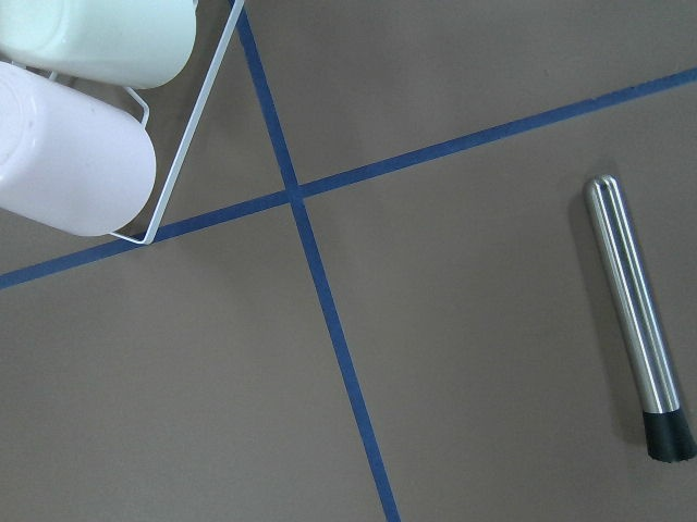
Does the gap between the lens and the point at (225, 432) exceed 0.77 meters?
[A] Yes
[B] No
B

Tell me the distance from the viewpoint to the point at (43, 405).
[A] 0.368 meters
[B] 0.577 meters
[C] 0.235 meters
A

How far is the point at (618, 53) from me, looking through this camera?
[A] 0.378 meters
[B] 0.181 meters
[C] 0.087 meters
A

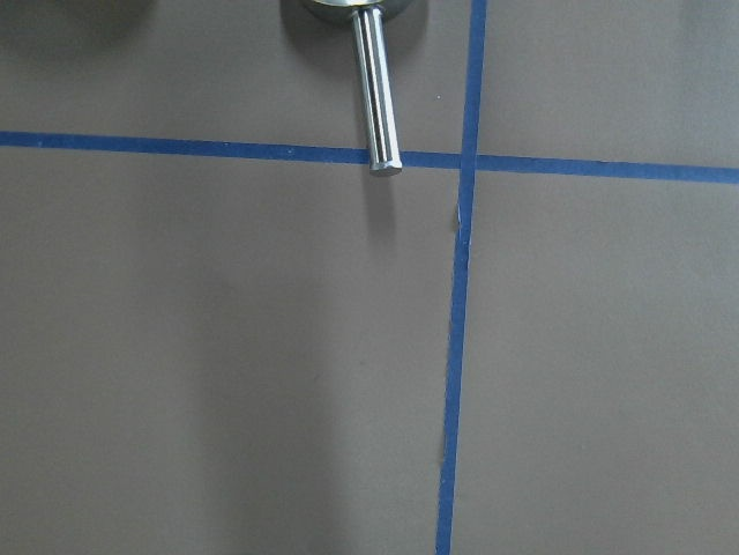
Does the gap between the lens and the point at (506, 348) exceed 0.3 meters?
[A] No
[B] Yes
B

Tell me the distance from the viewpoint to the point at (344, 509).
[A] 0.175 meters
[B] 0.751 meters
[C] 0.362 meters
C

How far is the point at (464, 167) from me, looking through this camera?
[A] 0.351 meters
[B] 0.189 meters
A

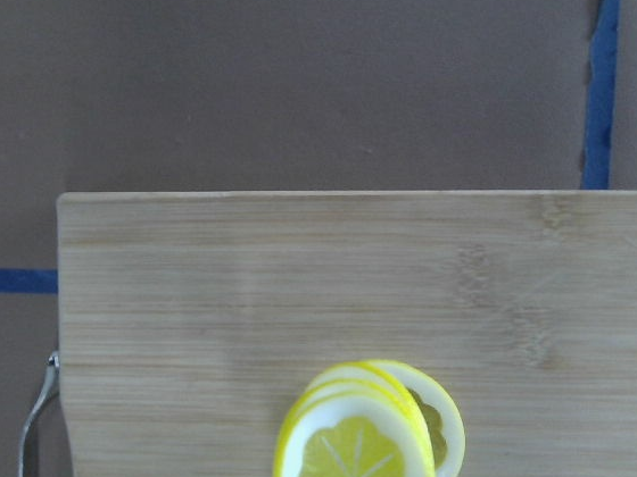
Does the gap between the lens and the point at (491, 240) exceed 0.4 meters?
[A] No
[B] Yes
A

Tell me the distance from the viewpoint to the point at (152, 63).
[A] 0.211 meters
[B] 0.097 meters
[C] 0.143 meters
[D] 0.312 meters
A

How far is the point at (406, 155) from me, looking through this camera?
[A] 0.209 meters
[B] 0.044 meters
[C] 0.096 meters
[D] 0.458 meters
A

